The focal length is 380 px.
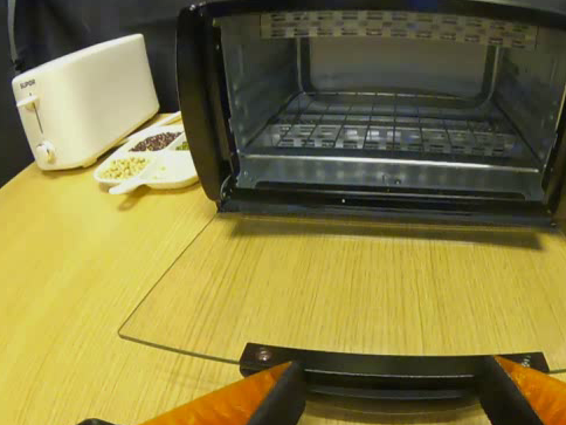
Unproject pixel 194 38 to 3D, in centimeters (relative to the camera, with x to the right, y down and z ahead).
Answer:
(-6.7, -12.8, 22.2)

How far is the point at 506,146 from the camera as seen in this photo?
259mm

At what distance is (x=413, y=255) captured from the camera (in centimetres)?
24.5

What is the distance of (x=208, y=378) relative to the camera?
189mm

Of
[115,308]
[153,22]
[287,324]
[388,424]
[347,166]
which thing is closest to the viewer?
[388,424]

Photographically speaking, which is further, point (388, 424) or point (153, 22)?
point (153, 22)

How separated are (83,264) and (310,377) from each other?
237mm

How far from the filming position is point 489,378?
4.43 inches

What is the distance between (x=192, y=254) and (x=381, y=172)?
0.529 feet

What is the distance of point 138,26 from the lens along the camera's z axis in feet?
1.804

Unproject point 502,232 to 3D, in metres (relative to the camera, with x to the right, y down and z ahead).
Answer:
(0.165, 0.018, 0.248)

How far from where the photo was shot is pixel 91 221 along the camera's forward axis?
347mm

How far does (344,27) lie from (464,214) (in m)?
0.167

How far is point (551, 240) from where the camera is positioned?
228 millimetres

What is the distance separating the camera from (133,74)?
50.6cm

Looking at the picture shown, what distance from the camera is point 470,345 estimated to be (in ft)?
0.572

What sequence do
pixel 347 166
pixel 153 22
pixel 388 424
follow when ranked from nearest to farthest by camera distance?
pixel 388 424
pixel 347 166
pixel 153 22

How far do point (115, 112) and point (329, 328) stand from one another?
0.443m

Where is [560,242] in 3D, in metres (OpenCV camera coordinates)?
(0.206, 0.027, 0.224)

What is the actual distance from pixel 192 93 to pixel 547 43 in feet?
0.792

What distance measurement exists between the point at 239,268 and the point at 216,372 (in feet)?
0.298

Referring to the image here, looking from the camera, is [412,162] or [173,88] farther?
[173,88]

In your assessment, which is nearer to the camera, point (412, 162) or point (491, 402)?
point (491, 402)
